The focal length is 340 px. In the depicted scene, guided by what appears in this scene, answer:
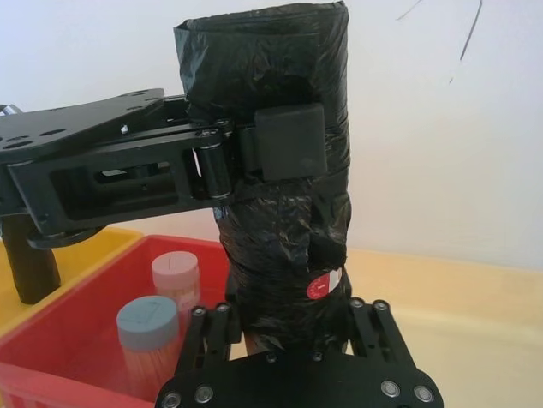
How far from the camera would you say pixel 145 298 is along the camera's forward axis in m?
0.301

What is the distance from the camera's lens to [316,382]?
0.335 feet

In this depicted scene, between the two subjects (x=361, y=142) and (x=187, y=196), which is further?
(x=361, y=142)

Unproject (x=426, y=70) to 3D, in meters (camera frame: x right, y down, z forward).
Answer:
(0.175, -0.150, 0.376)

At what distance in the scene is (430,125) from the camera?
398 millimetres

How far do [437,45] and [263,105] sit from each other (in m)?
0.360

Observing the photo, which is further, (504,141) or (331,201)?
(504,141)

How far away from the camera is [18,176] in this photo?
0.073 m

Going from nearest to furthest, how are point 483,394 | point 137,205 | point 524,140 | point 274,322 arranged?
point 137,205, point 274,322, point 483,394, point 524,140

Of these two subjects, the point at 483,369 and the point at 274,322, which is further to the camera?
the point at 483,369

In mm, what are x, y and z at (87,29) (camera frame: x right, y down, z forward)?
(-259, -246, 471)

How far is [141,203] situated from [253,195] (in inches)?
1.25

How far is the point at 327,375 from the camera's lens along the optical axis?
0.342 ft

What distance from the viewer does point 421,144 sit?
409mm

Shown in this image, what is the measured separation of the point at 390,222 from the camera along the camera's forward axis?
0.460m

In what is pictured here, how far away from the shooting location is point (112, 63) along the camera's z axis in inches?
18.84

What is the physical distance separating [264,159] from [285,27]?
0.108 feet

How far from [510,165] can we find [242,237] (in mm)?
415

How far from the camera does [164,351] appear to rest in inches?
10.97

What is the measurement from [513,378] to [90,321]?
17.37 inches

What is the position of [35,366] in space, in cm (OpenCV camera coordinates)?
(-21.0, 14.4, 29.7)

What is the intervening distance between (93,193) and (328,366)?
8.6 centimetres

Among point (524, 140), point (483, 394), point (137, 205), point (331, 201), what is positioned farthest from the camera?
point (524, 140)
